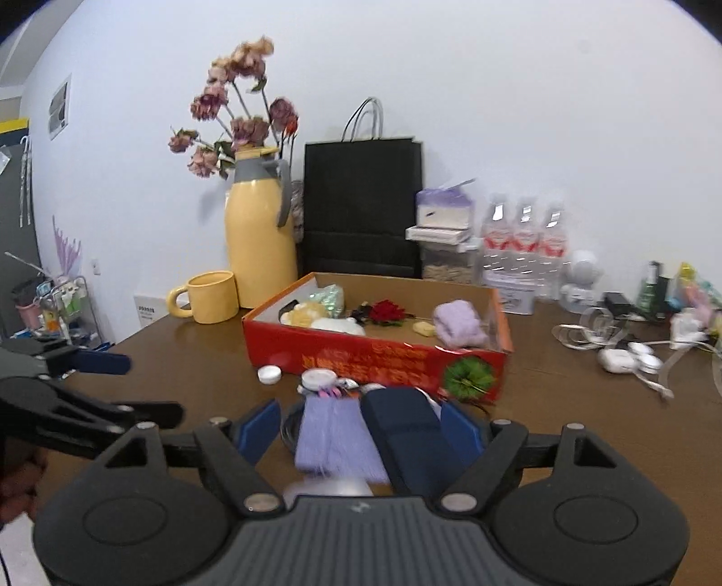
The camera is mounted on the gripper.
(1) Which is the more faraway one, pixel (400, 421) or pixel (387, 363)?
A) pixel (400, 421) B) pixel (387, 363)
Solution: B
(2) What depth does the camera see pixel (418, 377) at?
A) 37 cm B) 221 cm C) 122 cm D) 67 cm
Solution: A
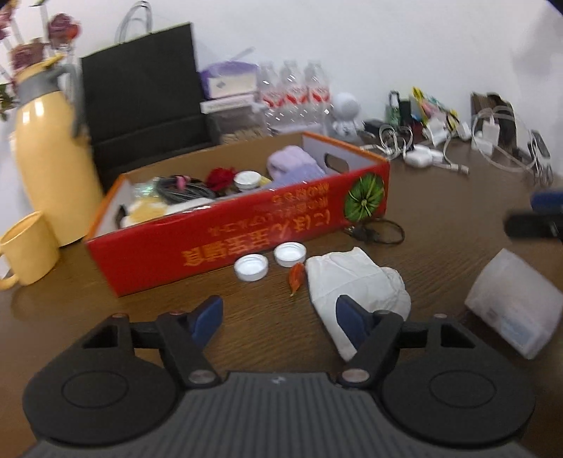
(3) Which is the more faraway one, pixel (112, 202) or pixel (131, 123)?
A) pixel (112, 202) B) pixel (131, 123)
Solution: B
(4) What depth does the camera see pixel (452, 325) at?
A) 17 cm B) 8 cm
Solution: B
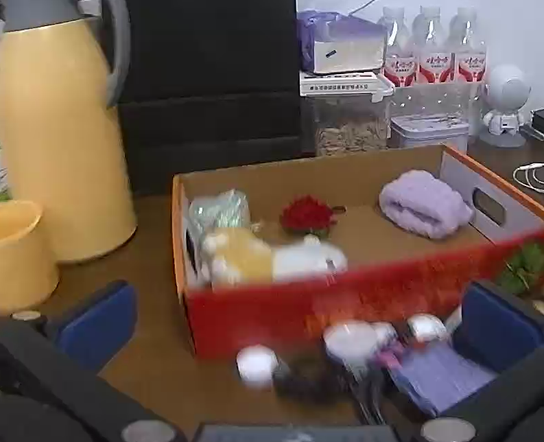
(5) Which is the more faraway one, pixel (5, 285) or pixel (139, 272)?
A) pixel (139, 272) B) pixel (5, 285)
Solution: A
(6) What depth does the camera see pixel (440, 174) at?
A) 60 cm B) 127 cm
Solution: A
